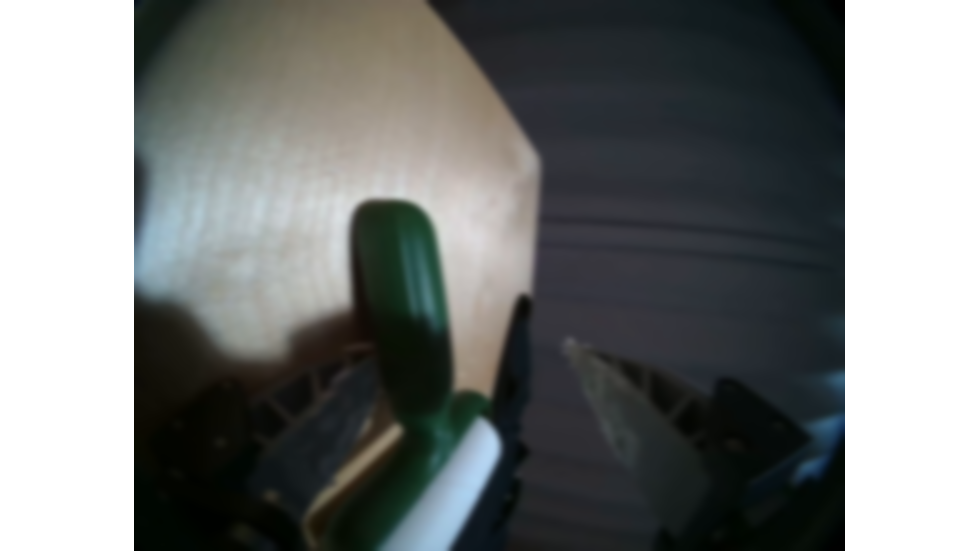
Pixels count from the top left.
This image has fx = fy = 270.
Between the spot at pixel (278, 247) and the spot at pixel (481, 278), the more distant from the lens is the spot at pixel (481, 278).
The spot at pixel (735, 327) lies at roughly seventy-eight centimetres from the camera.
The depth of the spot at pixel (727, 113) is sixty-eight centimetres.
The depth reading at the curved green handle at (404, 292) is nine centimetres.
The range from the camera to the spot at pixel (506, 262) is twenty-eight centimetres.
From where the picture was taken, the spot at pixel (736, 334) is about seventy-eight centimetres away.
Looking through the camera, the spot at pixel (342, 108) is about eight centimetres away.
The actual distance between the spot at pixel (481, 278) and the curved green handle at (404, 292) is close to thirteen centimetres.
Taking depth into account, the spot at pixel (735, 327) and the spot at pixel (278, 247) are one hundred sixteen centimetres apart.
